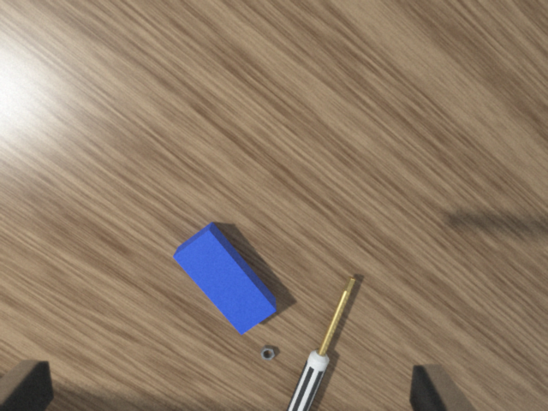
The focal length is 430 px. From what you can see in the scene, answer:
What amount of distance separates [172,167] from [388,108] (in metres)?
0.149

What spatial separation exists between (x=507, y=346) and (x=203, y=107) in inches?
11.43

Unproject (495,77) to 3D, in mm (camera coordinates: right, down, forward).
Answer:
(144, -83, 278)

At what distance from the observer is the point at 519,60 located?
10.85 inches

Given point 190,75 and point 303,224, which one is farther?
point 303,224

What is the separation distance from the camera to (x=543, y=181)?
11.70 inches

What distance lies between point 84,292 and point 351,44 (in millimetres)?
252

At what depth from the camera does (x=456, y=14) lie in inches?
10.53

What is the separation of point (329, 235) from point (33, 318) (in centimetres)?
22.4

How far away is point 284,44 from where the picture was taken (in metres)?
0.269

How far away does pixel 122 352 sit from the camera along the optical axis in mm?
322

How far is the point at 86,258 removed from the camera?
0.302 metres

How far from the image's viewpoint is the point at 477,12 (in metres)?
0.267

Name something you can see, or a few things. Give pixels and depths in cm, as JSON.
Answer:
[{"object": "nut", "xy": [269, 355], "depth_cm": 32.4}, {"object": "block", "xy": [225, 278], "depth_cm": 28.8}, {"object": "screwdriver", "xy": [318, 359], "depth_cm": 31.3}]

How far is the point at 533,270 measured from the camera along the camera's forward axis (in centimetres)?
31.5

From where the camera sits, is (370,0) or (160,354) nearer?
(370,0)

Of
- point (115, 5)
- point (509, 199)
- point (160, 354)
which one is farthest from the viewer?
point (160, 354)

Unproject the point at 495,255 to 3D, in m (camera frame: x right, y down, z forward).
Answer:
(0.161, 0.036, 0.311)
